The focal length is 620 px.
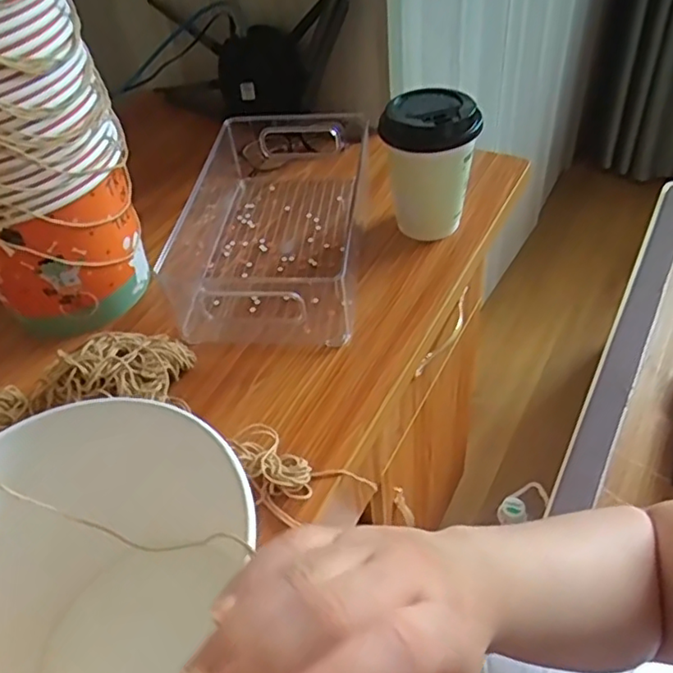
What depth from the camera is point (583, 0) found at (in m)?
1.624

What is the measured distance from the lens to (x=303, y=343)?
52.1 cm

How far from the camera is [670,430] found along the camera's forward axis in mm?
819

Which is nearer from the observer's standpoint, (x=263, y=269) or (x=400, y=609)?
(x=400, y=609)

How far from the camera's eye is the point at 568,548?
0.355 metres

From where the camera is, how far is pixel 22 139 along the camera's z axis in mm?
410

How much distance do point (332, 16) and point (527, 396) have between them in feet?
3.312

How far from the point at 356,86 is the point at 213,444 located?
0.543 m

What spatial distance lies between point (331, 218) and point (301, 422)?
0.246 m

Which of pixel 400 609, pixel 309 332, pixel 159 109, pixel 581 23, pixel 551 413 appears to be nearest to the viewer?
pixel 400 609

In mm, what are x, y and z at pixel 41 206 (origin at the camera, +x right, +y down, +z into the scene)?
(-214, -94, 447)

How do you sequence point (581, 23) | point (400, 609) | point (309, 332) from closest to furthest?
point (400, 609)
point (309, 332)
point (581, 23)

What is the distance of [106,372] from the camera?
1.458 ft

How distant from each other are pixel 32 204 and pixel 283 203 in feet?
0.871

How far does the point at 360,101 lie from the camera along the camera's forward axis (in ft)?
2.357

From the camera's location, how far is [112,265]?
20.81 inches

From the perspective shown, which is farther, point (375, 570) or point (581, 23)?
point (581, 23)

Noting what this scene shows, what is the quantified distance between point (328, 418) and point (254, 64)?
0.471 m

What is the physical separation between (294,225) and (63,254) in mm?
224

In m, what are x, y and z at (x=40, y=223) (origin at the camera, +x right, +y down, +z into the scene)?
(-0.218, -0.083, 0.454)

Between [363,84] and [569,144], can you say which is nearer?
[363,84]

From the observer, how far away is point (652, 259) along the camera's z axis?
1097 mm

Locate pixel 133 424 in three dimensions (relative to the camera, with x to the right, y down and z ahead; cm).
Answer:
(-10.2, 4.5, 31.0)
